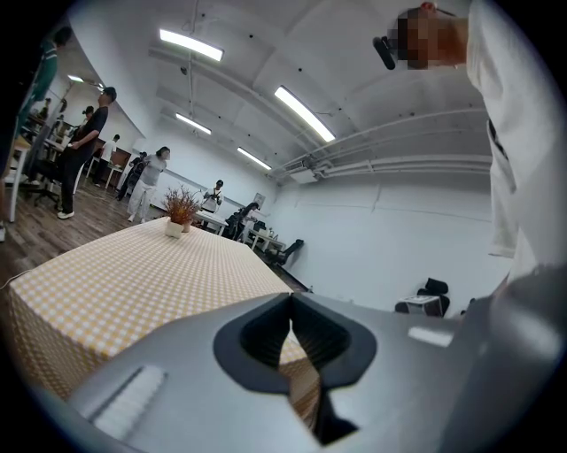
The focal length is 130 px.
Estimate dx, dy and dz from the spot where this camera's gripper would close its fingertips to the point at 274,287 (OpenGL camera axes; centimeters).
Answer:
(-6.5, -22.7, -47.9)

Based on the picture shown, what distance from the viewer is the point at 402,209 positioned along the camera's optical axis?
189.6cm

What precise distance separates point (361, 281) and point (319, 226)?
1.683 m

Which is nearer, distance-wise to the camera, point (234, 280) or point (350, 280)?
point (234, 280)

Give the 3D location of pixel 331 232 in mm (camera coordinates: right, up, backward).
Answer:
(1036, -116, -2959)

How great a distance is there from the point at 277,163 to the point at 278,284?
186.82 inches

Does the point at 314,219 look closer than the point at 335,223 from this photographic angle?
No

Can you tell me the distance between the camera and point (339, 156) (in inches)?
113.73

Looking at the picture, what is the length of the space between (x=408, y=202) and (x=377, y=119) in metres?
1.625

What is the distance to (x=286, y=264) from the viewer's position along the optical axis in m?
3.698

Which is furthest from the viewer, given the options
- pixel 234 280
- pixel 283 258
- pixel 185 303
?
pixel 283 258

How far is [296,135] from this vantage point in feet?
9.681

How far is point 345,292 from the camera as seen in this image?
85.88 inches

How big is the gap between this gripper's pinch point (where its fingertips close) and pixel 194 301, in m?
0.326

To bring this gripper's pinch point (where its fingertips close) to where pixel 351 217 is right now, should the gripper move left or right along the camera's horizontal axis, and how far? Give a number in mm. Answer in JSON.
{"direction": "right", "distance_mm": 1381}

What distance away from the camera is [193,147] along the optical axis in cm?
387.8

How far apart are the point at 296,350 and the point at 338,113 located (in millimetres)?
3277

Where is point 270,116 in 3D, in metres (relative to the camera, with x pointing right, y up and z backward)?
(-0.364, 2.569, -2.553)

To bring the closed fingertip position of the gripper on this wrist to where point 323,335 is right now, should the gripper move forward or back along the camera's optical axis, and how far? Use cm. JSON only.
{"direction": "back", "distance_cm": 3.7}

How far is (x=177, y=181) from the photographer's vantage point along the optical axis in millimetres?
3825

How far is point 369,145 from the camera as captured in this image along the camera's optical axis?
2.257 metres

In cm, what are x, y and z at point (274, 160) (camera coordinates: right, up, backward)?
(-44.0, 240.6, -450.2)

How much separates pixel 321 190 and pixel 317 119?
87.35 inches

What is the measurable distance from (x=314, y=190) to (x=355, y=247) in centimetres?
227.6

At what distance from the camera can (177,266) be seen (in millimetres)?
380

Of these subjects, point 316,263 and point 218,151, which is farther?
point 218,151

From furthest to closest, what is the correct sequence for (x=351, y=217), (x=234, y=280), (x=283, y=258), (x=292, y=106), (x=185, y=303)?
(x=283, y=258)
(x=351, y=217)
(x=292, y=106)
(x=234, y=280)
(x=185, y=303)
